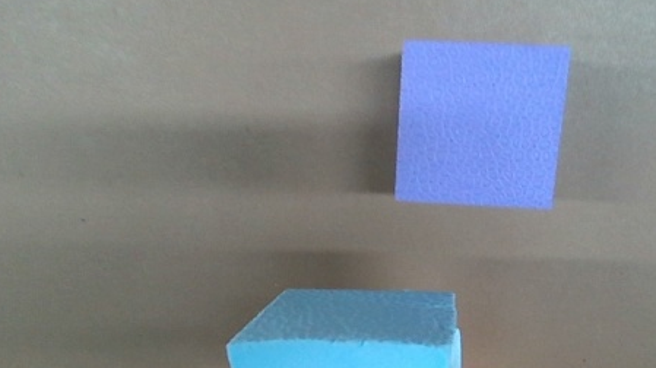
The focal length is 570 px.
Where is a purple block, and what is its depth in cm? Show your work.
Location: (479, 123)
Opposite edges: (399, 119), (561, 127)
Size in the image = √((561 - 399)² + (127 - 119)²) = 162 px
Real size ≈ 5.8 cm
Distance = focal length × real size / size in the image = 570 × 5.8 / 162 = 20.4 cm
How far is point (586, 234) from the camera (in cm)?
27.1
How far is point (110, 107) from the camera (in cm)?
27.4
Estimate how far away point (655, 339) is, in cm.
28.3
